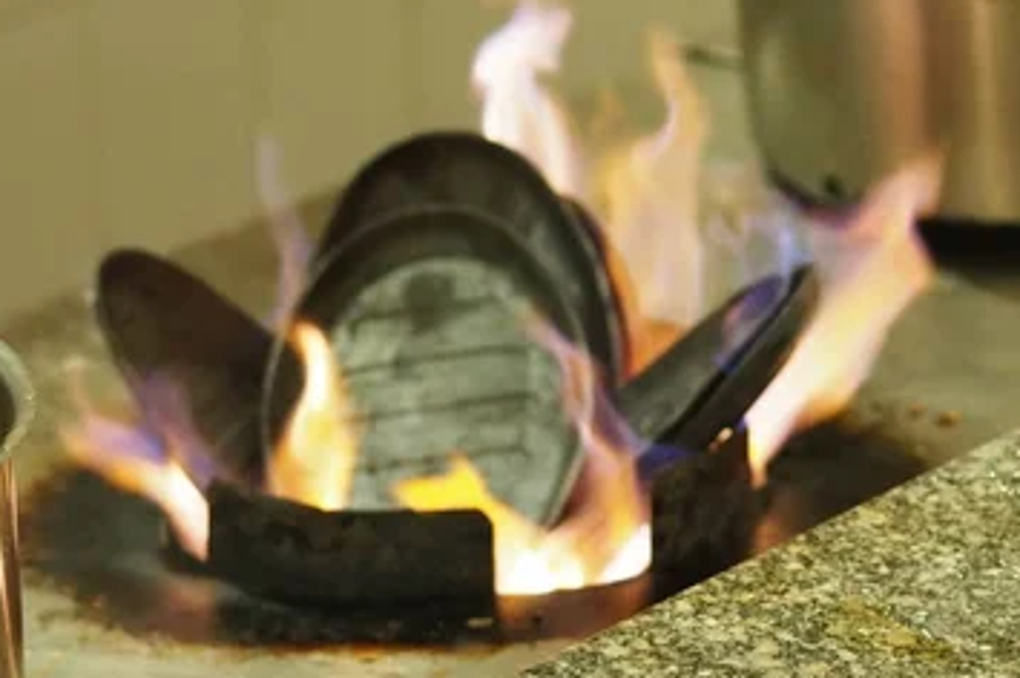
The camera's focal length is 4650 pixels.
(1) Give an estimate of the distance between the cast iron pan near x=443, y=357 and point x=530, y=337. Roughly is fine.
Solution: Around 5 cm, point to point.
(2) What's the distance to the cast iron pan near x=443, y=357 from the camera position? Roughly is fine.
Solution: It's about 254 cm away.
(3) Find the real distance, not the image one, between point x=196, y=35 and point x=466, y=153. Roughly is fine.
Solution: They're about 50 cm apart.
